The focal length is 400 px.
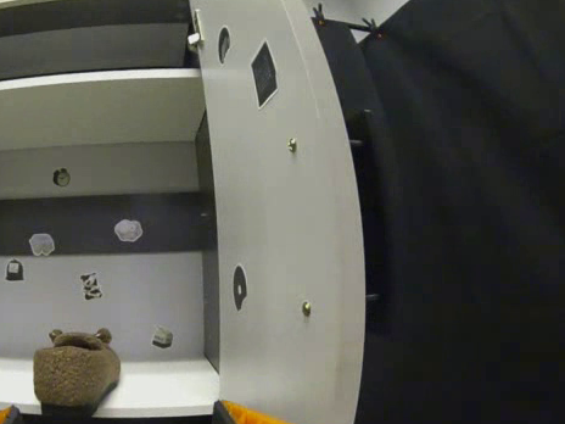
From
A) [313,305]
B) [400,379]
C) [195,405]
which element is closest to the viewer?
[313,305]

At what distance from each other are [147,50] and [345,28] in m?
0.738

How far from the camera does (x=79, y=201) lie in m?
0.668

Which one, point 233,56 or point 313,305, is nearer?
point 313,305

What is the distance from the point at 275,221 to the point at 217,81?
221mm

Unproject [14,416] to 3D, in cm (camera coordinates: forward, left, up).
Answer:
(10.6, 9.5, -9.4)

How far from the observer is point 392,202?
993mm

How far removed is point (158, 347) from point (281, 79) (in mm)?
630

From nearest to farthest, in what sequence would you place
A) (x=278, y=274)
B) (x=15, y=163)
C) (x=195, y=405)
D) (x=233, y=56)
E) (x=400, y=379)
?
(x=278, y=274) < (x=233, y=56) < (x=195, y=405) < (x=15, y=163) < (x=400, y=379)

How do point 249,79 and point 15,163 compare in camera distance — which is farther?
point 15,163

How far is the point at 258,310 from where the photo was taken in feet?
0.958

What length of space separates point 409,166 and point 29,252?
0.933 metres

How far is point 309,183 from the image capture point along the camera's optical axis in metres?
0.211

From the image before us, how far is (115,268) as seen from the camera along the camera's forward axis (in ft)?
2.204

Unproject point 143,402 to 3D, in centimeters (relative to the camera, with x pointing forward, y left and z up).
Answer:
(40.5, 14.9, -26.8)

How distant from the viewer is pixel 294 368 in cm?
22.1

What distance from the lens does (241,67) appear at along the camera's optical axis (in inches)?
12.06

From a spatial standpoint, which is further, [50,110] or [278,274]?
[50,110]

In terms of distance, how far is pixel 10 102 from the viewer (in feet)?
1.396

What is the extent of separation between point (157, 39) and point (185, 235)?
0.422 m

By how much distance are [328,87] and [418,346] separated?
2.867 feet

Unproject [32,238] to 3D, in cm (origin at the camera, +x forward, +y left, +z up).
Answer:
(62.0, 46.6, -5.6)

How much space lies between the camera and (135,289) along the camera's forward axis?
2.231 feet
